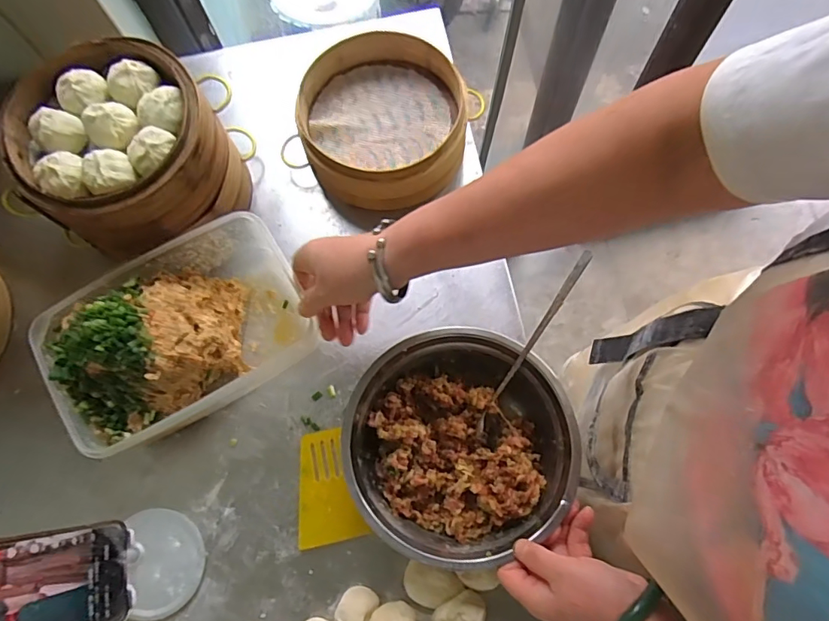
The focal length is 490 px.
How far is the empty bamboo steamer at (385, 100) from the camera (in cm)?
52.5
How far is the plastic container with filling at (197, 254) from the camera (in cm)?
46.0
